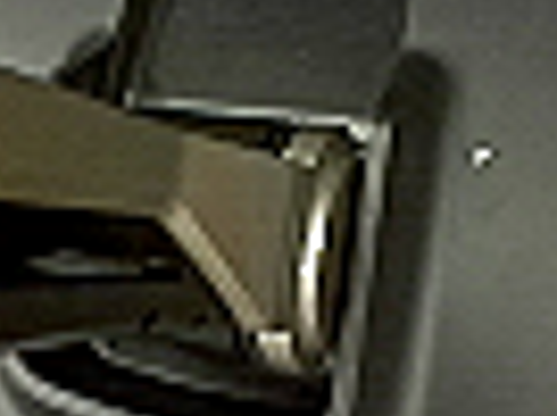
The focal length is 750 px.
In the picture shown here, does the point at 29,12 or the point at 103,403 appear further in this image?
the point at 29,12

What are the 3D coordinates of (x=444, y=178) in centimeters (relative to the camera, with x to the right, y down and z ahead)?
(8.7, -1.5, 38.9)

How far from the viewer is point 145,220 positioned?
0.877 feet

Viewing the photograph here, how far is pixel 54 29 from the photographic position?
0.51 m

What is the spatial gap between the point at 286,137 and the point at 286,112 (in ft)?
0.05

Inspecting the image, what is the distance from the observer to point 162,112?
0.49 metres

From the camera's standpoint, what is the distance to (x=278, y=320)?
35.9cm

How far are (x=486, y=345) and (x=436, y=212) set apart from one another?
0.07m

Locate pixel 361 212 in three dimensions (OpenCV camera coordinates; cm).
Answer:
(4.3, 0.2, 38.9)

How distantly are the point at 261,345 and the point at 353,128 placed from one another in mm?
138

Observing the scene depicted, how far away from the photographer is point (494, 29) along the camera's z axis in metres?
0.40

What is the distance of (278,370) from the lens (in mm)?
390

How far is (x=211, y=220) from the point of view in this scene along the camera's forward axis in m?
0.30

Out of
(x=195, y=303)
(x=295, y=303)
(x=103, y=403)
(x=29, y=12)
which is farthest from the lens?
(x=29, y=12)

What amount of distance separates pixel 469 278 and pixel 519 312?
29 mm

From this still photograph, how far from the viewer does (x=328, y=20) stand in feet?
1.50

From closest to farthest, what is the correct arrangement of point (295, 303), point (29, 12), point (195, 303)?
1. point (195, 303)
2. point (295, 303)
3. point (29, 12)

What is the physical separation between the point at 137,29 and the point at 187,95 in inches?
2.48

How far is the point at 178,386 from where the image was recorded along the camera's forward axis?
45.0 cm

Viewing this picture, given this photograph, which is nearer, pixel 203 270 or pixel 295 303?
pixel 203 270

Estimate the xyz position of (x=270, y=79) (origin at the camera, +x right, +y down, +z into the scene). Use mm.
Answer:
(-5, -81, 463)

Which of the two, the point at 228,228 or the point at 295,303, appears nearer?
the point at 228,228

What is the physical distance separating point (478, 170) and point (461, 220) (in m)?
0.03
